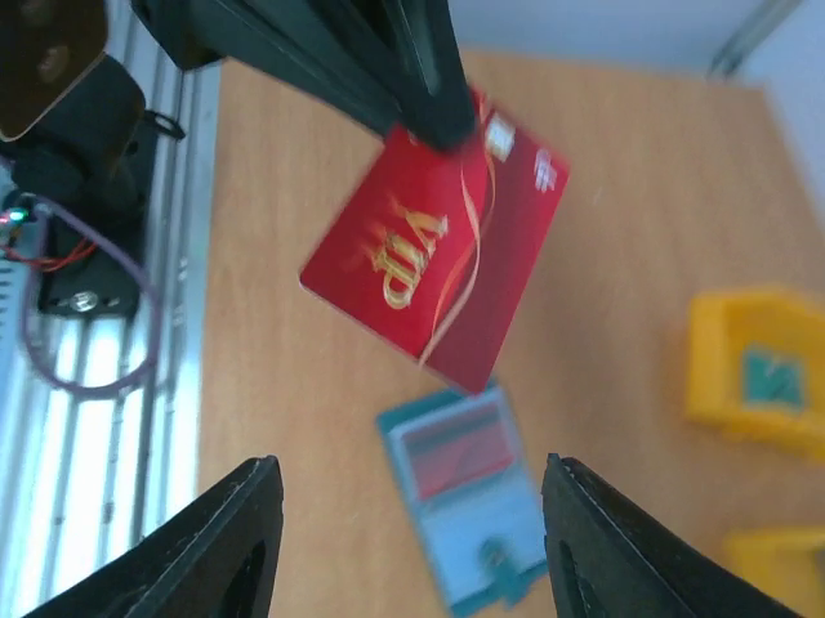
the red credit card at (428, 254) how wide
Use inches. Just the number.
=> 2.1
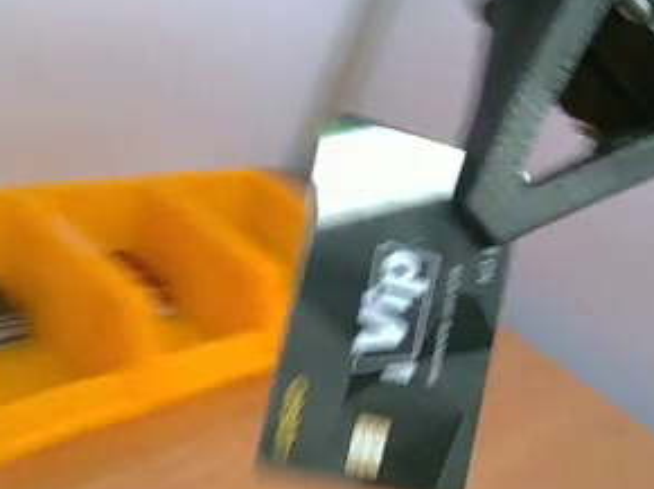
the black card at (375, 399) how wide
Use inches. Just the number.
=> 1.9
